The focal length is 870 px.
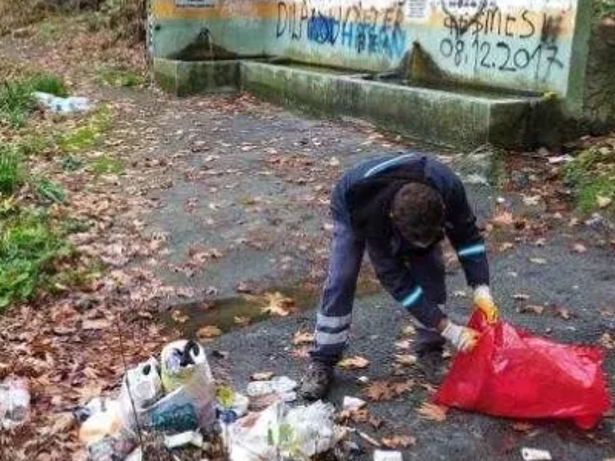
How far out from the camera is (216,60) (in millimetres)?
14903

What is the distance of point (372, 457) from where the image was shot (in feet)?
13.5

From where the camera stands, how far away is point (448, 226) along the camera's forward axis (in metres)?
4.37

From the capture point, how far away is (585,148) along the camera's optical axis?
932cm

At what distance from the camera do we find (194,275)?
22.2 feet

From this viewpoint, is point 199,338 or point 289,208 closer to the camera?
point 199,338

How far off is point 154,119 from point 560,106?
581 cm

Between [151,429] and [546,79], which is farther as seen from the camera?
[546,79]

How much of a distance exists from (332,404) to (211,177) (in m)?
5.19

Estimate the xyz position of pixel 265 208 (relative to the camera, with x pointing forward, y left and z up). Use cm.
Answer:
(827, 41, 21)

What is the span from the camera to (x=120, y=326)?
19.0 feet

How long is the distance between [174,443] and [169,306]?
7.78 feet

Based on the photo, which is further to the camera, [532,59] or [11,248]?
[532,59]

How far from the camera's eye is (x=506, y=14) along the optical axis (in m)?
9.97

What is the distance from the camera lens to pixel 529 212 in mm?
7975

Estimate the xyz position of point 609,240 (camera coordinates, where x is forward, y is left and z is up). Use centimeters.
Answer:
(728, -245, -8)

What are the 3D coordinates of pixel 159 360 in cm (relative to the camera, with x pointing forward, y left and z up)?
(420, 73, -64)

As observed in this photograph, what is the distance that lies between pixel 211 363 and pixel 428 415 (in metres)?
1.43

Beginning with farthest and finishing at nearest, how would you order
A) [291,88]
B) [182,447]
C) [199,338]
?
[291,88] > [199,338] > [182,447]

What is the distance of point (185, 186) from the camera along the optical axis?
911 centimetres

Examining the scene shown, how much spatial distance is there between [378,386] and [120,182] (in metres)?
5.21

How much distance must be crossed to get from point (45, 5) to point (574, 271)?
19.0 meters

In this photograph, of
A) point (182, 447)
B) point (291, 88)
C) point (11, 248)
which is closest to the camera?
point (182, 447)
